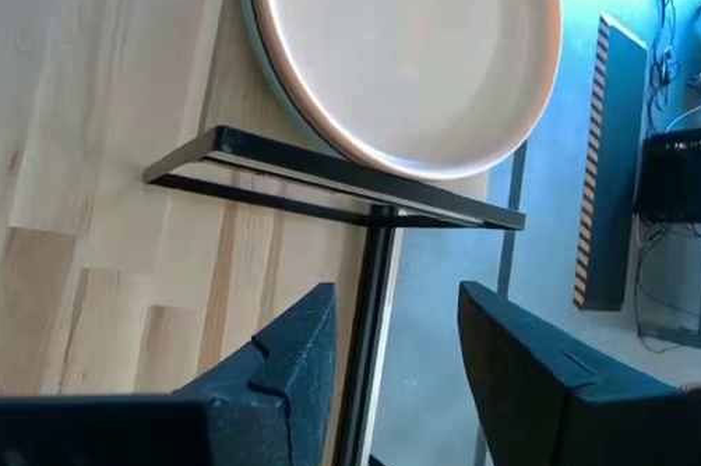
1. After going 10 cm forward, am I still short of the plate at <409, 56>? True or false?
True
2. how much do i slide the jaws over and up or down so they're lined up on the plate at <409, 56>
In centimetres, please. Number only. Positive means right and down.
[1.6, -5.4]
